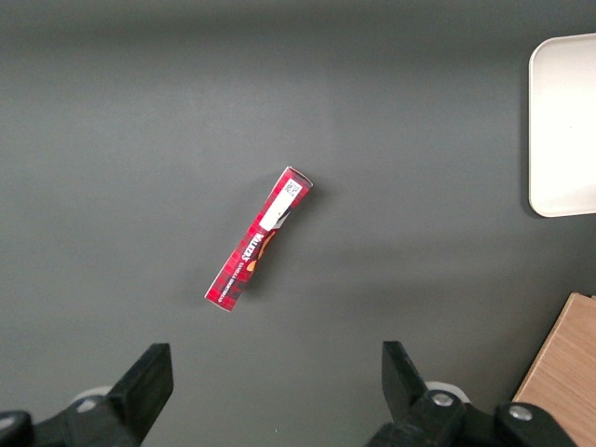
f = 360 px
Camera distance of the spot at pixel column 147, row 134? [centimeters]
Estimated at 54.2 centimetres.
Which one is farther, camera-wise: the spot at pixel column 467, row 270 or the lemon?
I don't see a lemon.
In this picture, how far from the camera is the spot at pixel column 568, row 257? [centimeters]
The camera is 57.6 centimetres from the spot at pixel column 568, row 257.
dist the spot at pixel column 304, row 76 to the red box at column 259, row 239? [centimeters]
Around 24.8 centimetres.
